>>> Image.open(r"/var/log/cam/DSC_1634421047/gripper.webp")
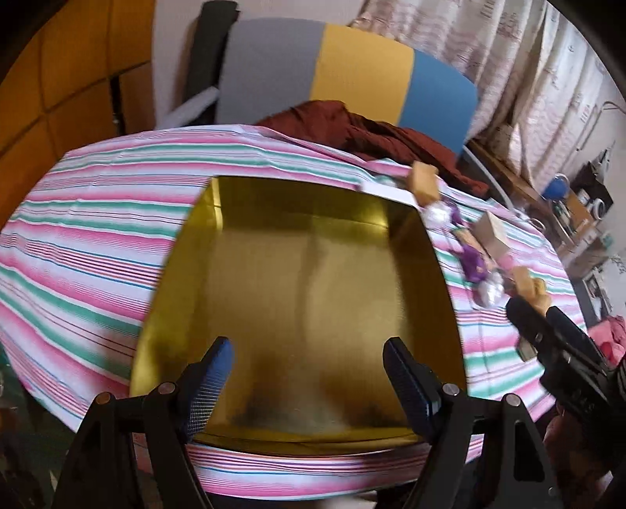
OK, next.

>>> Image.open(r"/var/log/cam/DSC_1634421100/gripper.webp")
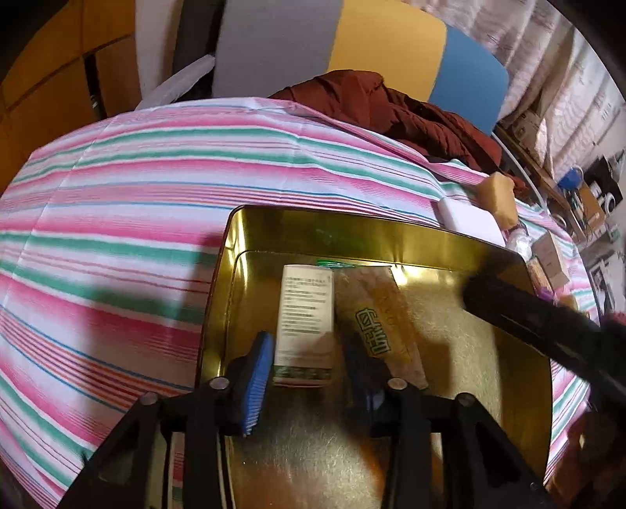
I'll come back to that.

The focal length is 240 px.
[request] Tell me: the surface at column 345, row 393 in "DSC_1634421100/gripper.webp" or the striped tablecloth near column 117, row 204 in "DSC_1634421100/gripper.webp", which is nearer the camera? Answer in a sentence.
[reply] Comparing the surface at column 345, row 393 in "DSC_1634421100/gripper.webp" and the striped tablecloth near column 117, row 204 in "DSC_1634421100/gripper.webp", the smaller distance from the camera belongs to the surface at column 345, row 393 in "DSC_1634421100/gripper.webp".
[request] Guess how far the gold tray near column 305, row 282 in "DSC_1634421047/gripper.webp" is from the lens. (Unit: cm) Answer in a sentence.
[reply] The gold tray near column 305, row 282 in "DSC_1634421047/gripper.webp" sits 25.5 cm from the camera.
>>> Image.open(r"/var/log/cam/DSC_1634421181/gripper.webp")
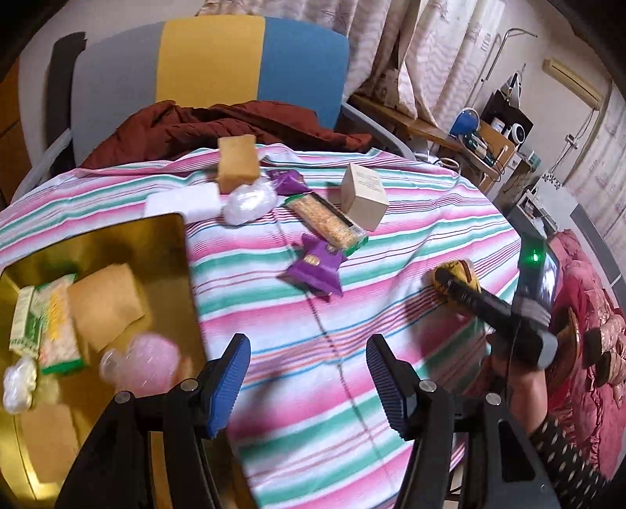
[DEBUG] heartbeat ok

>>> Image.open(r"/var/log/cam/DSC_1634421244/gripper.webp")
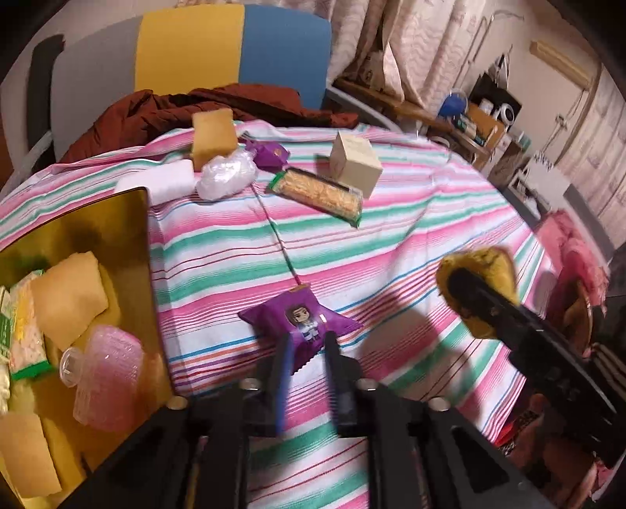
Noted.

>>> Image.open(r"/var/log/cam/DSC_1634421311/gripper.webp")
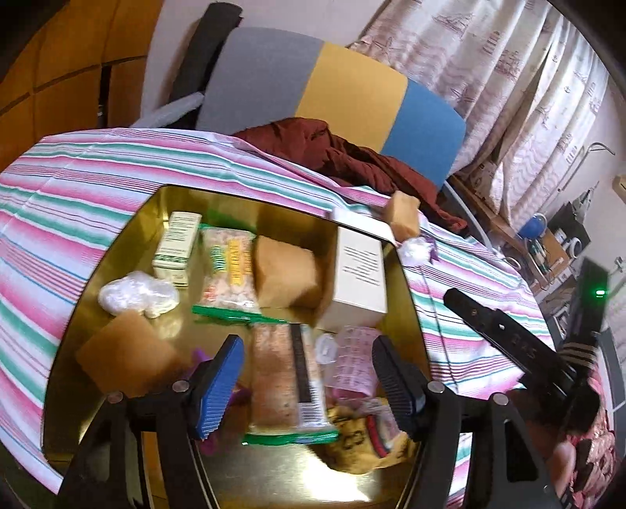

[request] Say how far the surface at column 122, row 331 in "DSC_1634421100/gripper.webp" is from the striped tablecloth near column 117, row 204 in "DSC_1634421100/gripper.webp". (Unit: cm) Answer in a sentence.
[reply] Measured in 3D, the distance from the surface at column 122, row 331 in "DSC_1634421100/gripper.webp" to the striped tablecloth near column 117, row 204 in "DSC_1634421100/gripper.webp" is 13.3 cm.
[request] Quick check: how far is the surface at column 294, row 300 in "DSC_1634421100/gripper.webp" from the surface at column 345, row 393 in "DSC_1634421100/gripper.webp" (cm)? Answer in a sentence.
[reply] The real-world distance between the surface at column 294, row 300 in "DSC_1634421100/gripper.webp" and the surface at column 345, row 393 in "DSC_1634421100/gripper.webp" is approximately 7.0 cm.
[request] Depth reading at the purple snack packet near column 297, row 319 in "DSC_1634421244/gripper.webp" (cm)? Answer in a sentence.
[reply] The estimated depth of the purple snack packet near column 297, row 319 in "DSC_1634421244/gripper.webp" from the camera is 13.5 cm.
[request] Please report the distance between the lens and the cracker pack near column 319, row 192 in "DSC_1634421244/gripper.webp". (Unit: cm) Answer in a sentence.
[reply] In camera coordinates, the cracker pack near column 319, row 192 in "DSC_1634421244/gripper.webp" has a depth of 24.9 cm.
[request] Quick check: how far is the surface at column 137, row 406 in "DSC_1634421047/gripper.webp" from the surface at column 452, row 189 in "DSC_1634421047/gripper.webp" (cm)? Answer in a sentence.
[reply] A string stretched from the surface at column 137, row 406 in "DSC_1634421047/gripper.webp" to the surface at column 452, row 189 in "DSC_1634421047/gripper.webp" would measure 63.5 cm.
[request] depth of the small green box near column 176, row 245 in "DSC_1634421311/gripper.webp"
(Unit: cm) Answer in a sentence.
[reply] The scene depth at the small green box near column 176, row 245 in "DSC_1634421311/gripper.webp" is 18.7 cm.
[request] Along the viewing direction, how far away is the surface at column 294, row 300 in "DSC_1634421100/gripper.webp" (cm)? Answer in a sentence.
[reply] Seen from the camera, the surface at column 294, row 300 in "DSC_1634421100/gripper.webp" lies at a depth of 13.3 cm.
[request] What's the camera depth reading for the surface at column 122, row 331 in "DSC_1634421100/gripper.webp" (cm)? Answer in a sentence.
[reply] The surface at column 122, row 331 in "DSC_1634421100/gripper.webp" sits 13.4 cm from the camera.
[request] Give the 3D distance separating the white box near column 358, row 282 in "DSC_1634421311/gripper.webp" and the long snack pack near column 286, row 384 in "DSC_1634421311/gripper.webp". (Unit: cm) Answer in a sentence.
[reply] The white box near column 358, row 282 in "DSC_1634421311/gripper.webp" and the long snack pack near column 286, row 384 in "DSC_1634421311/gripper.webp" sit about 10.4 cm from each other.
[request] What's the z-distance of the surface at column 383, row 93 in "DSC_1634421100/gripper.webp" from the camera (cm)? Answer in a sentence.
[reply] In camera coordinates, the surface at column 383, row 93 in "DSC_1634421100/gripper.webp" has a depth of 40.0 cm.
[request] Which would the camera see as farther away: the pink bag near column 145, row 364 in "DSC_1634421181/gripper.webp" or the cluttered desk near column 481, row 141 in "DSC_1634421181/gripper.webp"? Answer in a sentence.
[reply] Out of the pink bag near column 145, row 364 in "DSC_1634421181/gripper.webp" and the cluttered desk near column 481, row 141 in "DSC_1634421181/gripper.webp", the one further from the camera is the cluttered desk.
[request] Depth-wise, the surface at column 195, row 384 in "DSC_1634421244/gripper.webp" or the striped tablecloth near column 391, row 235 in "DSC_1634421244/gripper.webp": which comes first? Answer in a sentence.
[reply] Of the surface at column 195, row 384 in "DSC_1634421244/gripper.webp" and the striped tablecloth near column 391, row 235 in "DSC_1634421244/gripper.webp", the lower depth value goes to the surface at column 195, row 384 in "DSC_1634421244/gripper.webp".
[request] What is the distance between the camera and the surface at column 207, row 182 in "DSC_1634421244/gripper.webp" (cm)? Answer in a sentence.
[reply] The z-distance from the camera to the surface at column 207, row 182 in "DSC_1634421244/gripper.webp" is 20.0 cm.
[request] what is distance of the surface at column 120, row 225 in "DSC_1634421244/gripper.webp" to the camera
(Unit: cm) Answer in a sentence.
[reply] Seen from the camera, the surface at column 120, row 225 in "DSC_1634421244/gripper.webp" lies at a depth of 15.9 cm.
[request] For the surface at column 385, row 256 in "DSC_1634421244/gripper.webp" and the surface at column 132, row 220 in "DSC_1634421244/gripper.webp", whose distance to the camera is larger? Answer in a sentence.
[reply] Of the pair the surface at column 385, row 256 in "DSC_1634421244/gripper.webp" and the surface at column 132, row 220 in "DSC_1634421244/gripper.webp", the one farther out is the surface at column 385, row 256 in "DSC_1634421244/gripper.webp".
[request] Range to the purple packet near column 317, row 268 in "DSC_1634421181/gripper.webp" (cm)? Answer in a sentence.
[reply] The scene depth at the purple packet near column 317, row 268 in "DSC_1634421181/gripper.webp" is 22.2 cm.
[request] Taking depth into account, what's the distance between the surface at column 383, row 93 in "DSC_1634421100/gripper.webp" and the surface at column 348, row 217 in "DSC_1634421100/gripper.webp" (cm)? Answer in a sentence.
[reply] The actual distance between the surface at column 383, row 93 in "DSC_1634421100/gripper.webp" and the surface at column 348, row 217 in "DSC_1634421100/gripper.webp" is close to 45.9 cm.
